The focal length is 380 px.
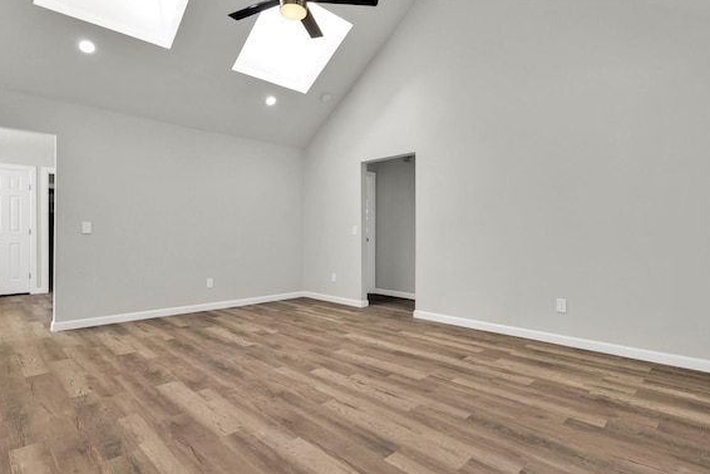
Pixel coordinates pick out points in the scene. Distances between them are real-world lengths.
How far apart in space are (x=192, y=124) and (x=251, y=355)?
322 cm

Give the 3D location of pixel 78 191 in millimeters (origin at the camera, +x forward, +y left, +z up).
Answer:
(3999, 2991, 494)

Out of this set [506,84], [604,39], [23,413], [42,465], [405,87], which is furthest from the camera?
[405,87]

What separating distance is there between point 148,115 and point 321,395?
155 inches

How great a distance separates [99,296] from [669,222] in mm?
5496

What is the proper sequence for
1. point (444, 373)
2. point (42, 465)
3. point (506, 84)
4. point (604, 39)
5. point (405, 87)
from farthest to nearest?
point (405, 87) > point (506, 84) > point (604, 39) > point (444, 373) > point (42, 465)

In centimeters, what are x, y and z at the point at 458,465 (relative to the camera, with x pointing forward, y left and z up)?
(166, -45, -101)

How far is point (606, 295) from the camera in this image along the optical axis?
3299mm

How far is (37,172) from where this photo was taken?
21.0 ft

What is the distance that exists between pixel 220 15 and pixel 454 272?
144 inches

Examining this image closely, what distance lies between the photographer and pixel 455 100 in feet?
14.1

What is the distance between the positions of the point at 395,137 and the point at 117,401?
158 inches

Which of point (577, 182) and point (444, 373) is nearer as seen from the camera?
point (444, 373)

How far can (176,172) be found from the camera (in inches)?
187

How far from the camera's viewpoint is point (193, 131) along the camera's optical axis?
492 cm

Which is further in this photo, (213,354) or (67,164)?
(67,164)

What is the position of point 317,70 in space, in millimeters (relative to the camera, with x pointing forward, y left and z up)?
(5016, 497, 2204)

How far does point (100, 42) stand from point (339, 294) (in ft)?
13.3

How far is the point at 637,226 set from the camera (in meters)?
3.15

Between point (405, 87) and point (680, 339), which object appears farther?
point (405, 87)

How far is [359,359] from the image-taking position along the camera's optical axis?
10.1 ft

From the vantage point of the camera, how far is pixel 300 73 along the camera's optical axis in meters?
5.18

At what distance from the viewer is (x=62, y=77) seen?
3.69 m
